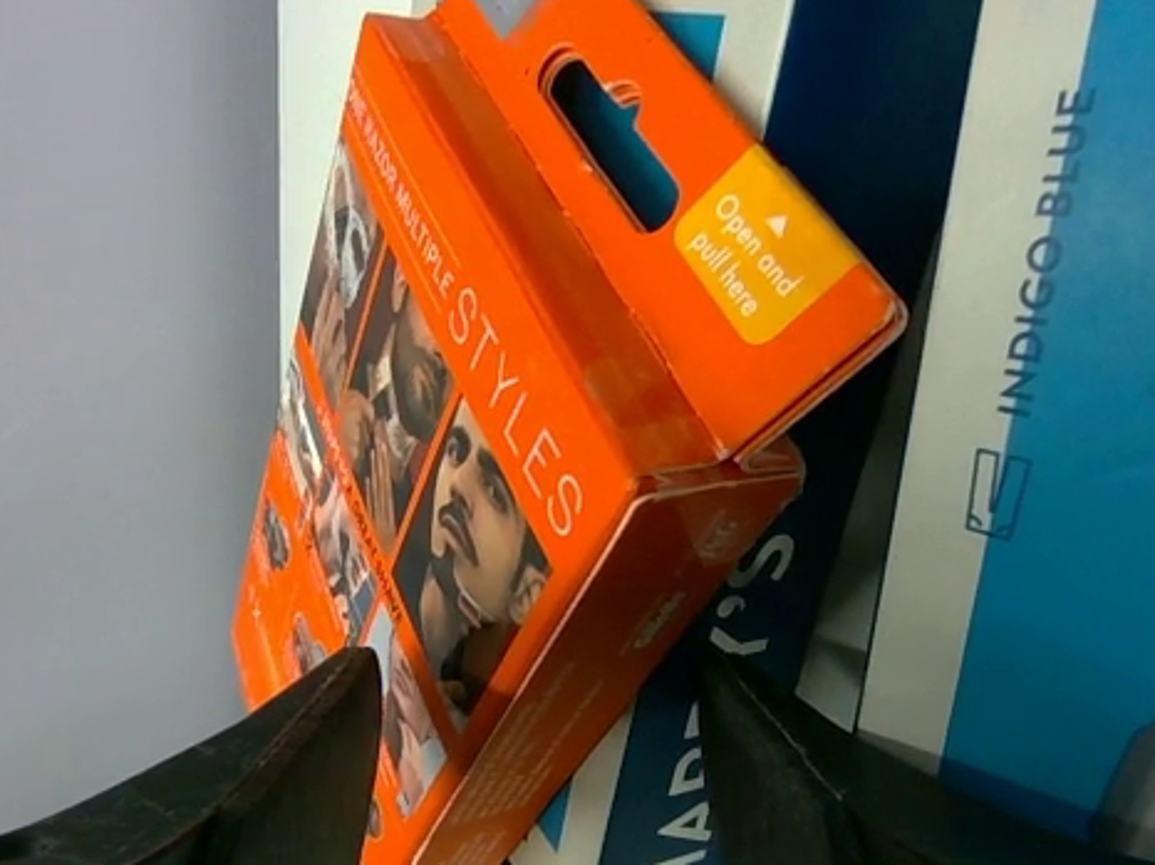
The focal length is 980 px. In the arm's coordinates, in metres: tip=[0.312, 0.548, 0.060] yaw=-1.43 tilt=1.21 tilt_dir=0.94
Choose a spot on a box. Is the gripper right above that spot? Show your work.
Box: pixel (1106, 643)
Going straight down, the gripper lands at: (523, 657)
Gap right in the image ≈ 0.081 m
Gap up in the image ≈ 0.020 m
Image right, in the arm's axes = (cos(yaw), sin(yaw)) = (cos(-1.43), sin(-1.43)) = (0.140, -0.990)
Image up, in the arm's axes = (-sin(yaw), cos(yaw)) = (0.990, 0.140)
Move = gap right × image right + gap up × image up = 0.081 × (0.140, -0.990) + 0.020 × (0.990, 0.140) = (0.031, -0.077) m
Goal = tip + move = (0.312, 0.548) + (0.031, -0.077) = (0.343, 0.471) m
Length of the move = √(0.031² + (-0.077)²) = 0.083 m
Lined up (within 0.02 m)? 0.083 ≥ 0.02, so no
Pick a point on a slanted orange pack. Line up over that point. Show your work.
Slanted orange pack: pixel (556, 353)
Going straight down, the gripper lands at: (523, 657)
Gap right in the image ≈ 0.034 m
Gap up in the image ≈ 0.045 m
Image right, in the arm's axes = (cos(yaw), sin(yaw)) = (cos(-1.43), sin(-1.43)) = (0.140, -0.990)
Image up, in the arm's axes = (-sin(yaw), cos(yaw)) = (0.990, 0.140)
Move = gap right × image right + gap up × image up = 0.034 × (0.140, -0.990) + 0.045 × (0.990, 0.140) = (0.049, -0.027) m
Goal = tip + move = (0.312, 0.548) + (0.049, -0.027) = (0.361, 0.521) m
Length of the move = √(0.049² + (-0.027)²) = 0.056 m
Lined up before the move (within 0.02 m)? 0.056 ≥ 0.02, so no
